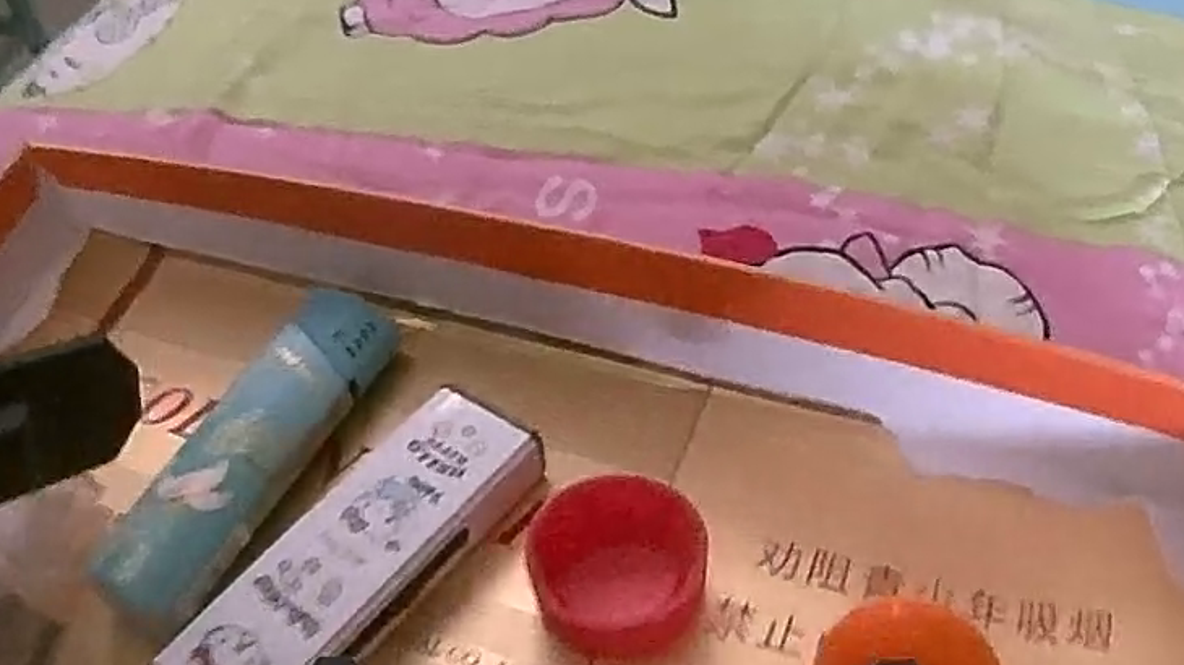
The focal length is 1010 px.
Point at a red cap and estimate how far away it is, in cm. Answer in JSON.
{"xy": [615, 547], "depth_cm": 17.2}
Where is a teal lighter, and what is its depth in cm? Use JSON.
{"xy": [244, 477], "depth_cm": 17.9}
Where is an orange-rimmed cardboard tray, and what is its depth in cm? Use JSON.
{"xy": [643, 261], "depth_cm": 18.2}
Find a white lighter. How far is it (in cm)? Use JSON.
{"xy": [352, 574], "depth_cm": 16.3}
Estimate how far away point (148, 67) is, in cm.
30.1
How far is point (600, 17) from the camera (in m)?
0.29
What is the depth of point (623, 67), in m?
0.27
